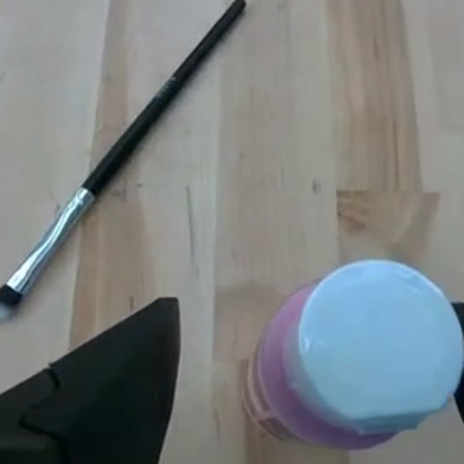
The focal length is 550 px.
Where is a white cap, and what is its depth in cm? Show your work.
Location: (377, 351)
Edges: (300, 314), (458, 383)
Span in pixels = √((458 - 300)² + (383 - 314)²) = 172 px
Physical span ≈ 2.6 cm
Depth = focal length × physical span / span in pixels = 550 × 2.6 / 172 = 8.3 cm
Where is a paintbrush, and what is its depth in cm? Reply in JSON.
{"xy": [9, 297], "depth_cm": 17.4}
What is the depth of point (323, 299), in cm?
8.4
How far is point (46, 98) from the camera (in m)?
0.204
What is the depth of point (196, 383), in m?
0.174
